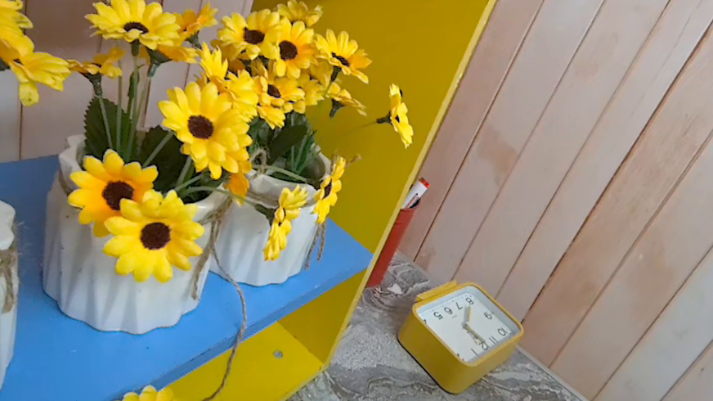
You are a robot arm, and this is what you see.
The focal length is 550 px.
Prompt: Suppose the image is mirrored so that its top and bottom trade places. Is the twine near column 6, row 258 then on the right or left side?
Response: left

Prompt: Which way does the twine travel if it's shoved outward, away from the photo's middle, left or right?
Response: left

